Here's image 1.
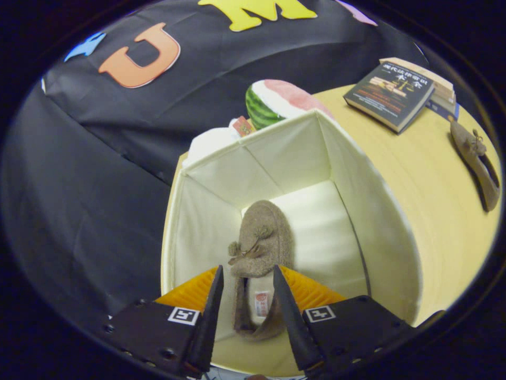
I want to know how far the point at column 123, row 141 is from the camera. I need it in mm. 580
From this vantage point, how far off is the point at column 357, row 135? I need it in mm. 307
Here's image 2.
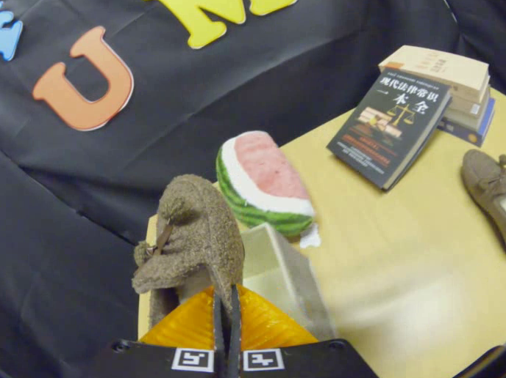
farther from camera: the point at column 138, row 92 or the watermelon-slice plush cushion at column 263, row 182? point at column 138, row 92
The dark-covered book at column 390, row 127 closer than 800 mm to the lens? Yes
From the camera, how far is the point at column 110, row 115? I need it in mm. 579
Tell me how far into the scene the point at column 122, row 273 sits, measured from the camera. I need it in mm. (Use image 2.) 814
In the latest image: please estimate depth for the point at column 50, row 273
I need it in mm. 544
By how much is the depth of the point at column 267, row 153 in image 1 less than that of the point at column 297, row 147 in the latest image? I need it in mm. 424
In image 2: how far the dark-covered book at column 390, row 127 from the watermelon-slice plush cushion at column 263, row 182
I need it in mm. 283
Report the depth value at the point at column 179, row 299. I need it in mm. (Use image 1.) 74
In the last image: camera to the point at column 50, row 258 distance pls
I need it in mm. 566
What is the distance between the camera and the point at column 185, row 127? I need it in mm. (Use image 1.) 607
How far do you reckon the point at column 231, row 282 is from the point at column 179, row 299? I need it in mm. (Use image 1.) 147
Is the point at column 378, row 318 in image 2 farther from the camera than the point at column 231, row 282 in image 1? Yes
